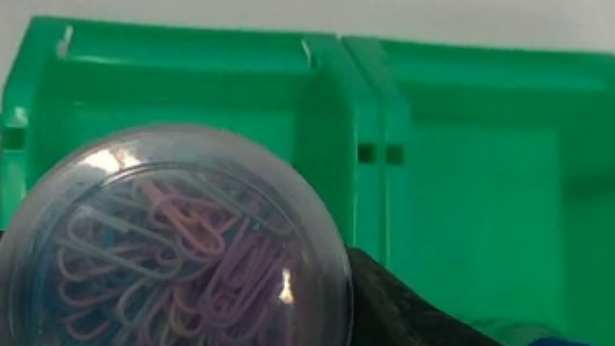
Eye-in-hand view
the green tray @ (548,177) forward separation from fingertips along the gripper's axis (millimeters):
130
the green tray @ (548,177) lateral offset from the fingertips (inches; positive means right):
6.2
